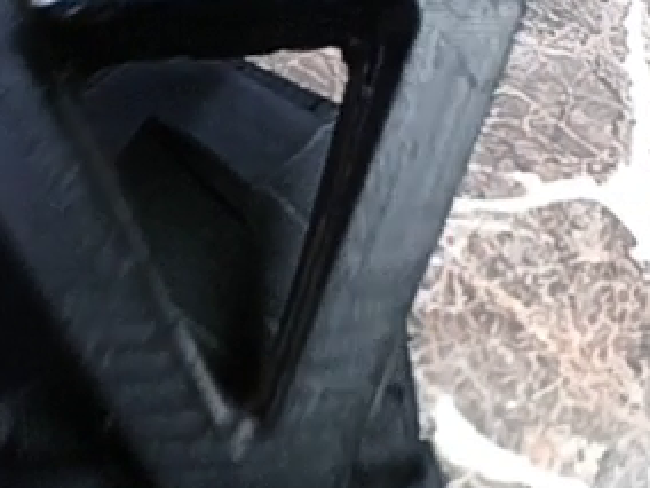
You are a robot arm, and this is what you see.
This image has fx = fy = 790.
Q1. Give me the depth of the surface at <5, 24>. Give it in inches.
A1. Around 2.4 in.

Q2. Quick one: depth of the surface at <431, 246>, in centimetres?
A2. That's 7.6 cm.

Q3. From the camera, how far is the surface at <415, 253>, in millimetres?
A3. Its depth is about 76 mm.

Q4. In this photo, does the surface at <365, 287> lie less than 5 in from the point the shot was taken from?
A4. yes

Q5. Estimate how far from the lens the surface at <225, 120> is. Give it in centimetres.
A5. Roughly 13.5 cm.

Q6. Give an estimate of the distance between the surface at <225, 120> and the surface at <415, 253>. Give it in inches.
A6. About 2.7 in, straight-line.

